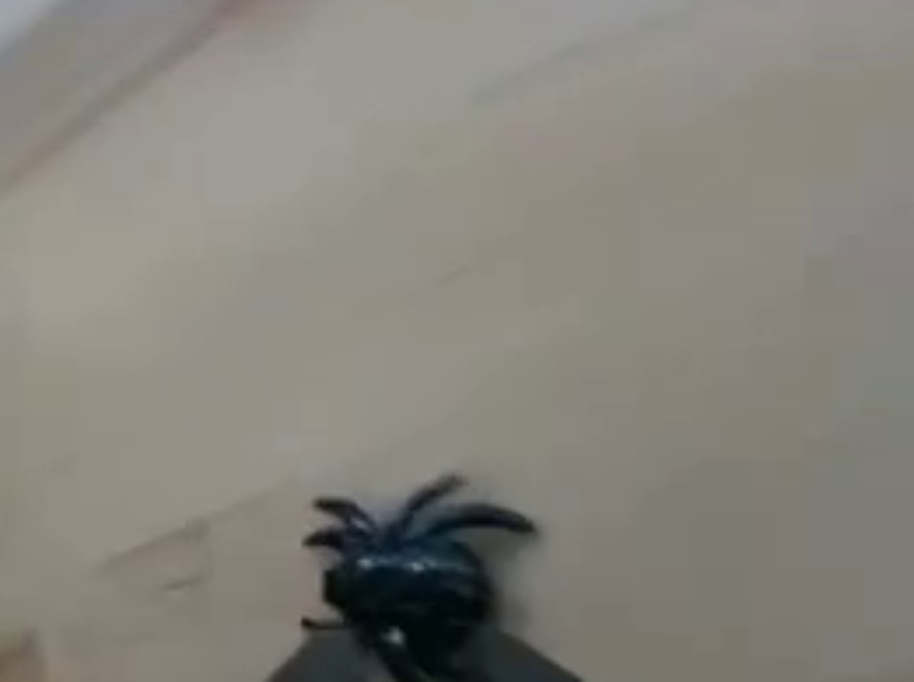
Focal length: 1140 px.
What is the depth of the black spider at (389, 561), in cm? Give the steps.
Real span: about 2.6 cm
Opposite edges: (322, 525), (494, 618)
Span in pixels = sqrt((494 - 322)^2 + (618 - 525)^2) = 196 px
Depth = focal length * real span / span in pixels = 1140 * 2.6 / 196 = 15.1 cm
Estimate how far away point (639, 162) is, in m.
0.13
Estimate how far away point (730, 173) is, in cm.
12.4
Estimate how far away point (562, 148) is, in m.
0.13
